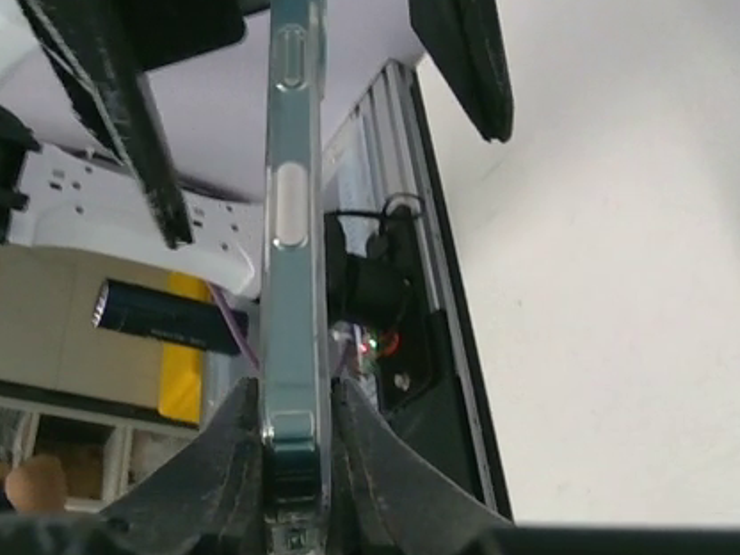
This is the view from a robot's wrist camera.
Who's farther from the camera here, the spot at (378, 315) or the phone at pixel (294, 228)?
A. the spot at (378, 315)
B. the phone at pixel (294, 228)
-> A
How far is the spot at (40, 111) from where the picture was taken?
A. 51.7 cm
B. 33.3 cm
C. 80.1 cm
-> C
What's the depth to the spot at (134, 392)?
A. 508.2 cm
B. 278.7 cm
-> B
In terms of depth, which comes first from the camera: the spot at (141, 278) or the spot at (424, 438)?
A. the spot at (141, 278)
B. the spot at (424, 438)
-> B
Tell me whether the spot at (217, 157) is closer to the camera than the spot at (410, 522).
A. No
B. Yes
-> A
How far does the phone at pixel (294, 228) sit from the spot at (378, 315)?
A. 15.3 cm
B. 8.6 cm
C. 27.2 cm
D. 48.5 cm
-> D
